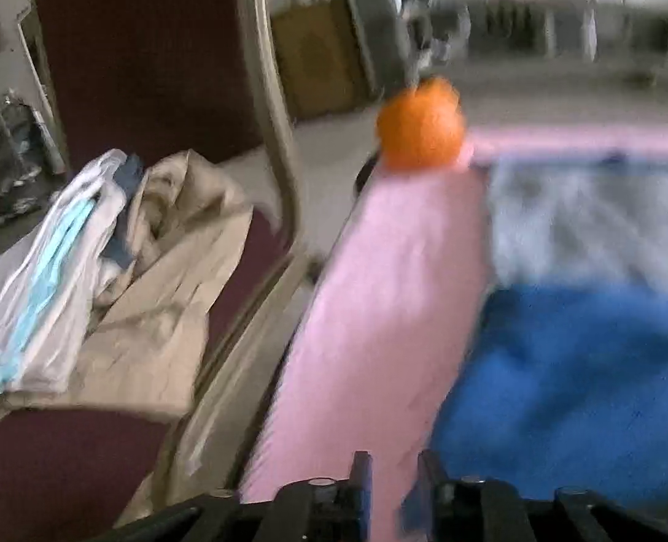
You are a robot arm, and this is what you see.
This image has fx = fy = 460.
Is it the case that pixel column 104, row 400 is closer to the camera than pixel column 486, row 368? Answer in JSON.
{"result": false}
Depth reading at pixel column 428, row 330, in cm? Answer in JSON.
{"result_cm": 29.6}
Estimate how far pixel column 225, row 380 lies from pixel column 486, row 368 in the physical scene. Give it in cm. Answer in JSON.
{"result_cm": 17.2}
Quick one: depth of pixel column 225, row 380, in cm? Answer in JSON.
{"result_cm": 29.6}
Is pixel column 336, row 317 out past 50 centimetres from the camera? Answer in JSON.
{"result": false}
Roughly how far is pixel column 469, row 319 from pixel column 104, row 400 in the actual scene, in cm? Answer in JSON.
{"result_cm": 24.0}
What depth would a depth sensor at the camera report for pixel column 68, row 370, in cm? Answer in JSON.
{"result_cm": 26.6}
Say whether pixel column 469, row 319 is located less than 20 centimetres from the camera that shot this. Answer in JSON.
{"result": false}
